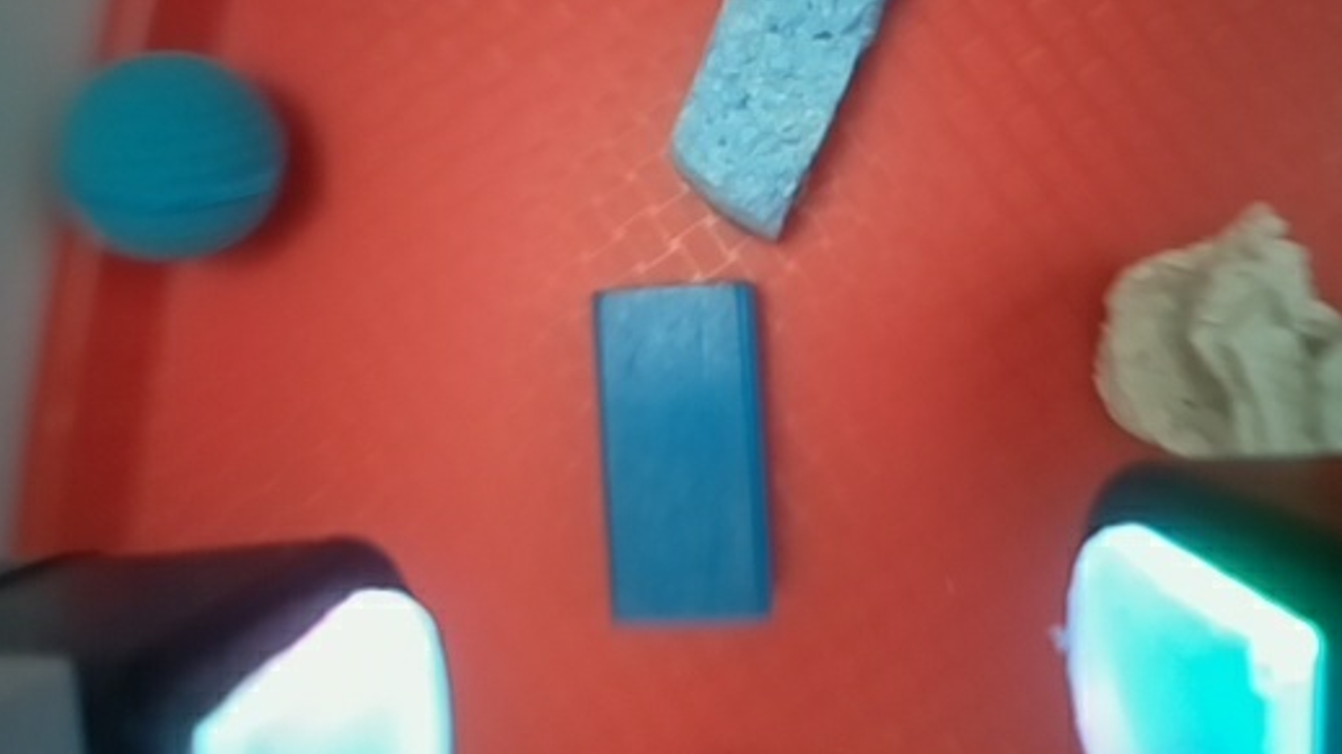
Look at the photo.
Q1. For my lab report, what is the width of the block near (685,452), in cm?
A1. 3.1 cm

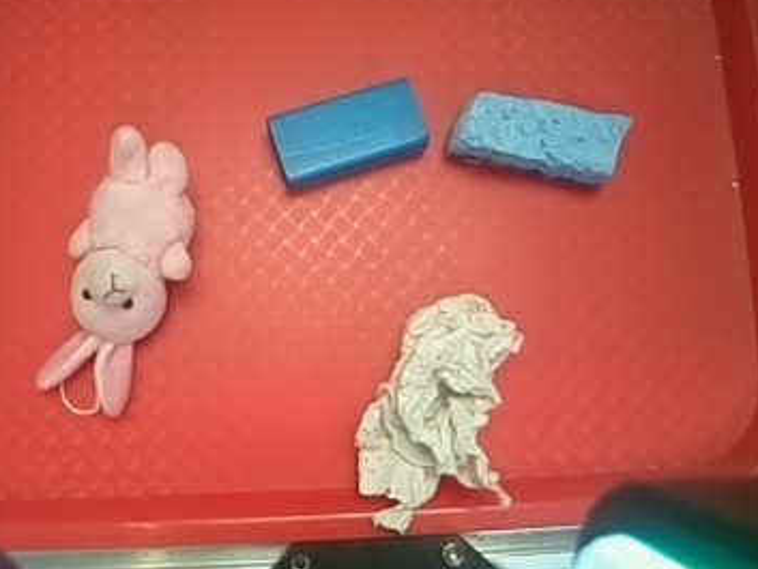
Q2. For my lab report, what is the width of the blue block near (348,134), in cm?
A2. 3.2 cm

